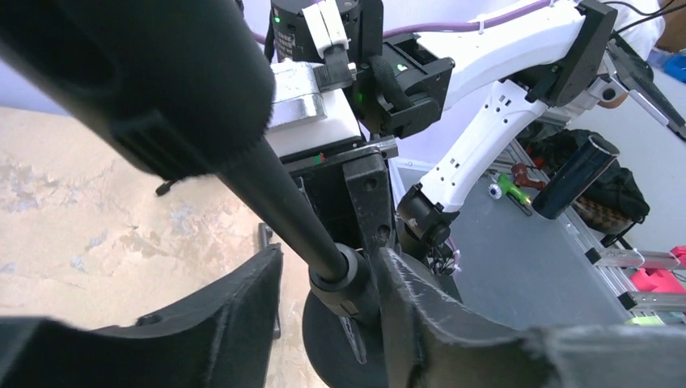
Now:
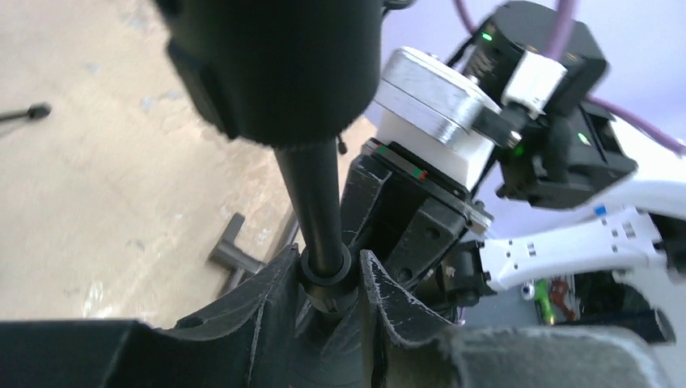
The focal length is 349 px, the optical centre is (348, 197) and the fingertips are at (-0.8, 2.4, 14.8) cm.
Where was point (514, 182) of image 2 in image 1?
[376, 126]
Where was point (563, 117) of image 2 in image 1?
[376, 55]
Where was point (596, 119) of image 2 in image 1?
[404, 44]
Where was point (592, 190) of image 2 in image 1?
[432, 99]
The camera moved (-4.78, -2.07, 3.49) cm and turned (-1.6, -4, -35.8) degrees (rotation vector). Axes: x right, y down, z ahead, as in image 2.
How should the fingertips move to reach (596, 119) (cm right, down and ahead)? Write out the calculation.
Match in image 1: (404, 44)
Lens distortion: small
Corrected for the turn = (404, 44) rotated by (1.6, 4, 35.8) degrees = (514, 101)
Disparity in x = 514 - 596 = -82 px
Pixels from centre = 514 - 348 = 166 px
Depth = (focal length × move right - pixels from centre × move ahead) / disparity = (349 × (-4.78) - 166 × 3.49) / (-82) = (-1668.22 - 579.34) / (-82) = -2247.56 / (-82) = 27.4 cm
Right of the camera ≈ 19.8 cm
Down from the camera ≈ -6.2 cm
Offset = (right, down, depth) - fingertips = (19.8, -6.2, 27.4) - (-0.8, 2.4, 14.8) = (20.6, -8.6, 12.6) cm
Would closing now pinch that exact spot? no
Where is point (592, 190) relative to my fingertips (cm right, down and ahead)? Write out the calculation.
Match in image 1: (432, 99)
Lens distortion: small
Corrected for the turn = (432, 99) rotated by (1.6, 4, 35.8) degrees = (503, 164)
Disparity in x = 503 - 592 = -89 px
Pixels from centre = 503 - 348 = 155 px
Depth = (focal length × move right - pixels from centre × move ahead) / disparity = (349 × (-4.78) - 155 × 3.49) / (-89) = (-1668.22 - 540.95) / (-89) = -2209.17 / (-89) = 24.8 cm
Right of the camera ≈ 17.6 cm
Down from the camera ≈ -0.5 cm
Offset = (right, down, depth) - fingertips = (17.6, -0.5, 24.8) - (-0.8, 2.4, 14.8) = (18.4, -2.9, 10.0) cm
Would closing now pinch that exact spot? no
